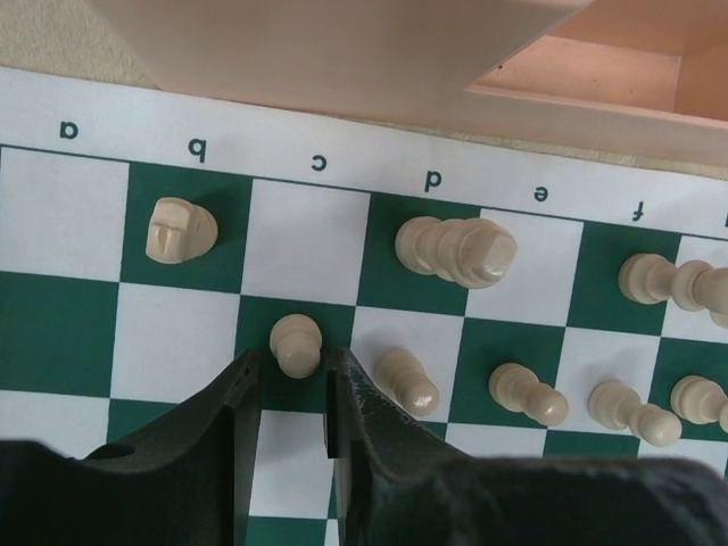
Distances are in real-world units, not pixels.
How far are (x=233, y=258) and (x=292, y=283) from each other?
2.0 centimetres

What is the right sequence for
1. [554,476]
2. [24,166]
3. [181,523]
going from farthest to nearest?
1. [24,166]
2. [181,523]
3. [554,476]

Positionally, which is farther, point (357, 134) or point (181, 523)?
point (357, 134)

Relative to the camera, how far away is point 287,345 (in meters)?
0.145

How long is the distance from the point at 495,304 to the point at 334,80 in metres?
0.091

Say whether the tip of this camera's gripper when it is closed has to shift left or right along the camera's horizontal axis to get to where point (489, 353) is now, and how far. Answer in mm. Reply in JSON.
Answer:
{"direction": "right", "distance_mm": 62}

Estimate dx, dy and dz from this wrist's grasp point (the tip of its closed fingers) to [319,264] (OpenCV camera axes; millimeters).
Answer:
(5, -29, 8)

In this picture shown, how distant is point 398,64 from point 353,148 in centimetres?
5.1

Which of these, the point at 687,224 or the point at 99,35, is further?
the point at 687,224

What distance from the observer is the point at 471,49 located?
0.091 metres

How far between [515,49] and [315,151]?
75 mm

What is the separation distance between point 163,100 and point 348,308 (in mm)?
85

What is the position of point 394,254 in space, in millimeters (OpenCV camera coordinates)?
(9, -6, 159)

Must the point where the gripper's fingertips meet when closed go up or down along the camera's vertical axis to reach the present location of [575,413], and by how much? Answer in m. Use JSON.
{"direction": "down", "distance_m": 0.023}

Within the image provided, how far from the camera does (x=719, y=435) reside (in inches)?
7.45

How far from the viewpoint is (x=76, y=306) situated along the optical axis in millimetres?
141

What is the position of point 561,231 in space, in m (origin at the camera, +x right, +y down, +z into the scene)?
(0.066, -0.014, 0.169)

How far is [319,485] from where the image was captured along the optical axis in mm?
161

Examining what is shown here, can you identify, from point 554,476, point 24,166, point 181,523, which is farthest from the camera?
point 24,166

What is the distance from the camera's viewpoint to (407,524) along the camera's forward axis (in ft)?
0.150

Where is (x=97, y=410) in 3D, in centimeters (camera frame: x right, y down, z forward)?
(-8.3, 4.3, 14.5)

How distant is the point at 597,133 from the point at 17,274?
176 mm

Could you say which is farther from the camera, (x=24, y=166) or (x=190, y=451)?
(x=24, y=166)

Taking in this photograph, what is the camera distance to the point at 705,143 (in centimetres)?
14.9

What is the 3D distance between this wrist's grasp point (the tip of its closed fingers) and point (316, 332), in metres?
0.011

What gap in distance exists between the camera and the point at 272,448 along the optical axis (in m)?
0.157

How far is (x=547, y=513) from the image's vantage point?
3.2 cm
